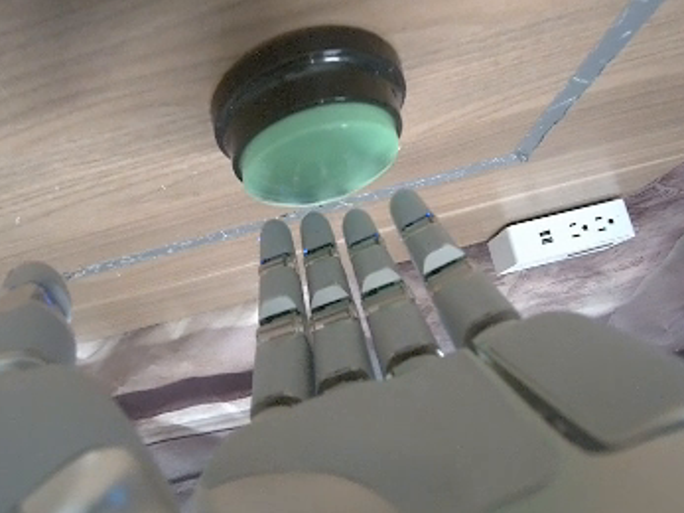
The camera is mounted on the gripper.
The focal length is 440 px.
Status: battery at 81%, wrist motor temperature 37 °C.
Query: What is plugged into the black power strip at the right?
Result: The power strip is white, not black, and nothing appears to be plugged into it.
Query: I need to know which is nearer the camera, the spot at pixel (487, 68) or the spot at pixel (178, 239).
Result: The spot at pixel (487, 68).
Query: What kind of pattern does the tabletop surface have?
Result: The tabletop has a light brown wood-grain pattern.
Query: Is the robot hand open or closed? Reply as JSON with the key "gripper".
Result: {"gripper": "open"}
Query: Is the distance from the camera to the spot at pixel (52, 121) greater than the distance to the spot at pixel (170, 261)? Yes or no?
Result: No.
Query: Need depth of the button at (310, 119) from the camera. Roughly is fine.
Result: Approximately 16 centimetres.
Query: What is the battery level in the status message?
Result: 81%
